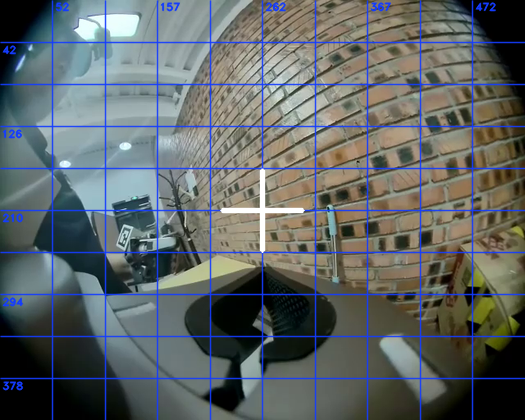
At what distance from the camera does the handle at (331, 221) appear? 37.5cm
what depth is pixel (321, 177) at 38.1cm
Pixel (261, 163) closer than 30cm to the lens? no
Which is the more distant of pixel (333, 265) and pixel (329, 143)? pixel (333, 265)
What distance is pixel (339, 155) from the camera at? 32.3cm
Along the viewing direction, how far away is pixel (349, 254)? 37.2cm
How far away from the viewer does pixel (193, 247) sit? 118.5cm
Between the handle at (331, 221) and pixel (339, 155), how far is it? 21.2cm
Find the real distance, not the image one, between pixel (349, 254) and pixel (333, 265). 8.0cm
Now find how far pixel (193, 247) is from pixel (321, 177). 134.2cm
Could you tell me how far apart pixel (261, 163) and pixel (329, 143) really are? 29.7cm
